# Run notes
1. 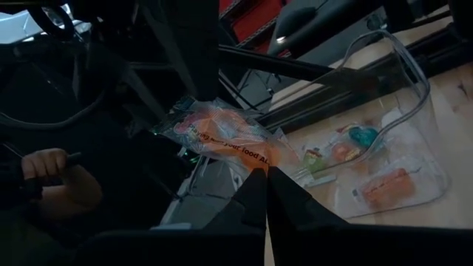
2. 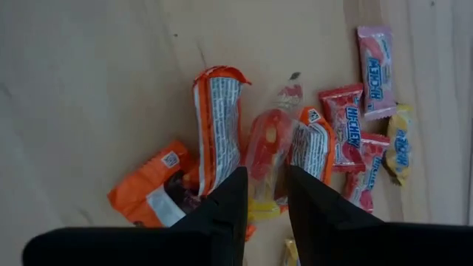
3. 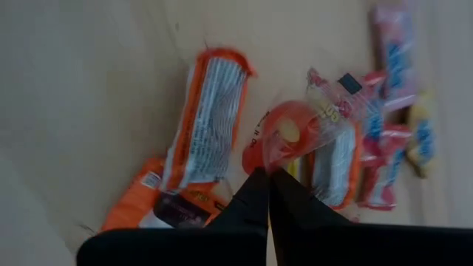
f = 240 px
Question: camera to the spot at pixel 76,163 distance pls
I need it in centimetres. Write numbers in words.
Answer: twelve centimetres

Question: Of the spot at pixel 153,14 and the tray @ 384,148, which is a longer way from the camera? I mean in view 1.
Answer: the tray @ 384,148

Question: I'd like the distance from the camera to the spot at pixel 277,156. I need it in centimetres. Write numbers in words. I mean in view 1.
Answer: twelve centimetres

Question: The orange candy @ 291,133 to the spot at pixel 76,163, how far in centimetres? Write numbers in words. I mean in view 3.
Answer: eleven centimetres

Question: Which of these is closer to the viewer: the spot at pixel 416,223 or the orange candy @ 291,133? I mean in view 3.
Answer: the orange candy @ 291,133

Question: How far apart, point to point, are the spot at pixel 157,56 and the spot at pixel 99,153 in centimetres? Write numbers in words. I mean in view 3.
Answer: six centimetres

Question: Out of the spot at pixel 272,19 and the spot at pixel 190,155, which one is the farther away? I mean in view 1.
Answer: the spot at pixel 272,19

